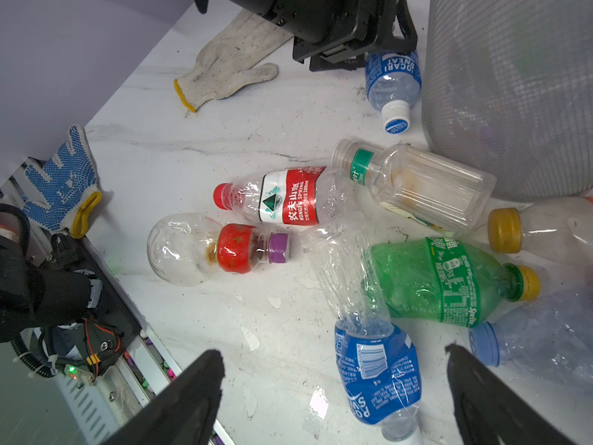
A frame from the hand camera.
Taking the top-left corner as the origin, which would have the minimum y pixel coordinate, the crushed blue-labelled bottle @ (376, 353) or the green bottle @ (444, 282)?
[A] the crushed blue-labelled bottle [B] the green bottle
B
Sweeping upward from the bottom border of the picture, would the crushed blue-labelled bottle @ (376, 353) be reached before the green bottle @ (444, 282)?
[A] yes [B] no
A
